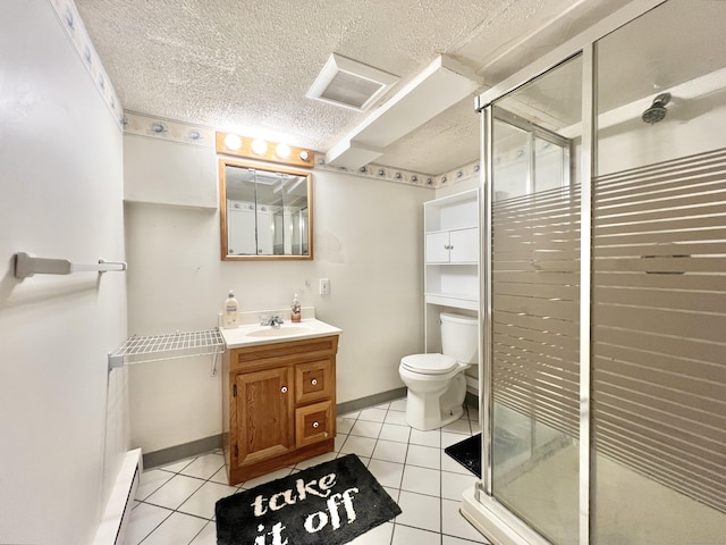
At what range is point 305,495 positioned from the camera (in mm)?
1553

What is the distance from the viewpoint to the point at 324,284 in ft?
7.68

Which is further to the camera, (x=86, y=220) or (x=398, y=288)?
(x=398, y=288)

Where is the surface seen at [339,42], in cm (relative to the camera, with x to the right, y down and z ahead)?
(-10, -94, 120)

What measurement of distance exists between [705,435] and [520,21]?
1.47 metres

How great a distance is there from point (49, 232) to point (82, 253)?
28cm

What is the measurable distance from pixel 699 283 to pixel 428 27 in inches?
48.4

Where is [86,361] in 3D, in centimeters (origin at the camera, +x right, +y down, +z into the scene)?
(-105, 34, 111)

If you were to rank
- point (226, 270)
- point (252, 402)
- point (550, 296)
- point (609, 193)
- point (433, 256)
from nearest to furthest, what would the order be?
1. point (609, 193)
2. point (550, 296)
3. point (252, 402)
4. point (226, 270)
5. point (433, 256)

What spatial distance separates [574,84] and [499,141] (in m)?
0.34

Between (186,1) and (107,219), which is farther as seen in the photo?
(107,219)

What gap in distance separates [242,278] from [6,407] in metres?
1.44

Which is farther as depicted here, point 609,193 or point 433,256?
point 433,256

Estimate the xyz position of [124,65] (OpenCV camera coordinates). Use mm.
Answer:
(-1072, -929, 1312)

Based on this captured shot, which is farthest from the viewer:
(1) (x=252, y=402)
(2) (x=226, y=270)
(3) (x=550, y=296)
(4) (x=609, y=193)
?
(2) (x=226, y=270)

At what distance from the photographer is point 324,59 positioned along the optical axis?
51.2 inches

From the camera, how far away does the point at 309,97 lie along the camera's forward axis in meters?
1.55

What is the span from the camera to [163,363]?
183 cm

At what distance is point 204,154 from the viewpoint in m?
1.87

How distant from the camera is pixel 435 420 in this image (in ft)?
7.20

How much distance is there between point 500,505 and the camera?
1366 millimetres

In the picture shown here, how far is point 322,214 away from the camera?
2.33 m

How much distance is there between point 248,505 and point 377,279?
5.66 feet
